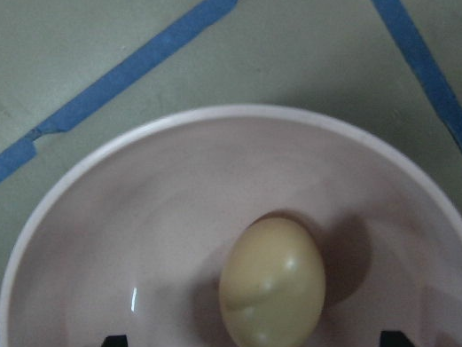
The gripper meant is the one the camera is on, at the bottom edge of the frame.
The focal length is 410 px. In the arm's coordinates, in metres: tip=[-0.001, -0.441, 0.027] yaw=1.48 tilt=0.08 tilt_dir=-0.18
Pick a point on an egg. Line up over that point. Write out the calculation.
Egg: pixel (272, 277)
Going straight down, the gripper lands at: (250, 344)
Error right in the picture ≈ 0.009 m
Error up in the picture ≈ 0.026 m
Picture right, in the arm's axes = (cos(yaw), sin(yaw)) = (cos(1.48), sin(1.48)) = (0.091, 0.996)
Picture up, in the arm's axes = (-sin(yaw), cos(yaw)) = (-0.996, 0.091)
Move = error right × picture right + error up × picture up = 0.009 × (0.091, 0.996) + 0.026 × (-0.996, 0.091) = (-0.025, 0.011) m
Goal = tip + move = (-0.001, -0.441) + (-0.025, 0.011) = (-0.026, -0.430) m
Distance to move = √((-0.025)² + 0.011²) = 0.027 m
Lined up to begin with (within 0.02 m)? 0.027 ≥ 0.02, so no
